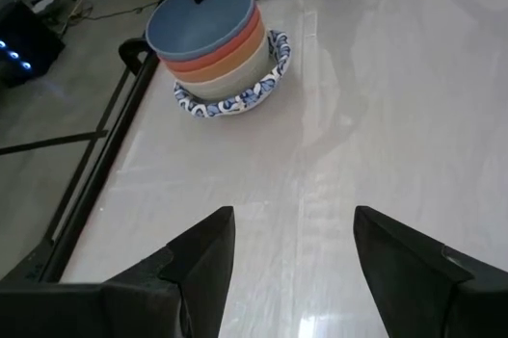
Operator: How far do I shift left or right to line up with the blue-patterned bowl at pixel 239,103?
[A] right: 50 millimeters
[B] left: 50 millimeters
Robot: B
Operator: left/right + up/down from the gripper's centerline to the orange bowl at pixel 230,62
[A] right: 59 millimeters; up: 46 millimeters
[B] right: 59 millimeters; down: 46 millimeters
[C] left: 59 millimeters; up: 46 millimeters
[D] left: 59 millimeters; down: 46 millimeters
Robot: C
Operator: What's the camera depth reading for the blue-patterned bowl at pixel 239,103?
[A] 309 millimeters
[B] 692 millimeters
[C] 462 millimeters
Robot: C
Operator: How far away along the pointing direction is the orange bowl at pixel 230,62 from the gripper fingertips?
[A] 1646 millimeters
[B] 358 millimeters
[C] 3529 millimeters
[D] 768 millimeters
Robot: B
